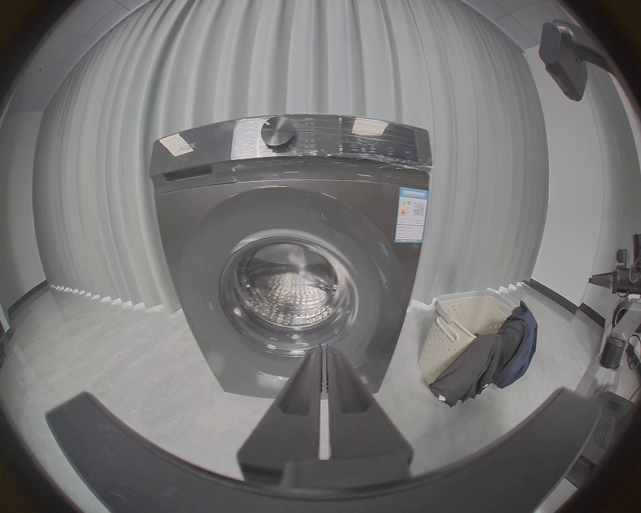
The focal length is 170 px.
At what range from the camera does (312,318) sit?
1.457 feet

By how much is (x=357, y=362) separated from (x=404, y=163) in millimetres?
452

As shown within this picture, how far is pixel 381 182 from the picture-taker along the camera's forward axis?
0.978 ft

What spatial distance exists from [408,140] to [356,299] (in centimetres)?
33.3

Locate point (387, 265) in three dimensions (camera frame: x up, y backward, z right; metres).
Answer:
(-0.016, -0.304, 0.122)

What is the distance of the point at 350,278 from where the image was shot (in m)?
0.336

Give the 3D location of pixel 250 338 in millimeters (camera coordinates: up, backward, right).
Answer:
(-212, -402, -179)

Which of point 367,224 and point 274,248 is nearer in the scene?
point 367,224

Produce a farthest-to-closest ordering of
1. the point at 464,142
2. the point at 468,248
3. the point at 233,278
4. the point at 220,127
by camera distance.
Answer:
the point at 468,248 > the point at 464,142 > the point at 233,278 > the point at 220,127

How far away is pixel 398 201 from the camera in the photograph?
0.312 metres

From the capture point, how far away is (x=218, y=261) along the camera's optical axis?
318 mm

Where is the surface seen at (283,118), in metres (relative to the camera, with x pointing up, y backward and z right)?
(0.238, -0.248, -0.064)

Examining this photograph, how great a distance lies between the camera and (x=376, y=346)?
1.202 ft

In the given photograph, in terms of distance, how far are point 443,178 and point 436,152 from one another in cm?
16.4

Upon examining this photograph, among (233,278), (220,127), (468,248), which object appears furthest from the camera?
(468,248)

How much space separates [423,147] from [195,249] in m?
0.492

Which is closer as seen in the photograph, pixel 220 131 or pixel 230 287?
pixel 220 131

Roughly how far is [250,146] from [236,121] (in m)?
0.068

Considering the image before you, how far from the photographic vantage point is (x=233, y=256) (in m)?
0.329

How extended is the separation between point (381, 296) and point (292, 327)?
259 millimetres

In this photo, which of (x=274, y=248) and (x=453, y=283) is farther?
(x=453, y=283)

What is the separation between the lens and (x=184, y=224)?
1.007 feet

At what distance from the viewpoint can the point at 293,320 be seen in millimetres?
454
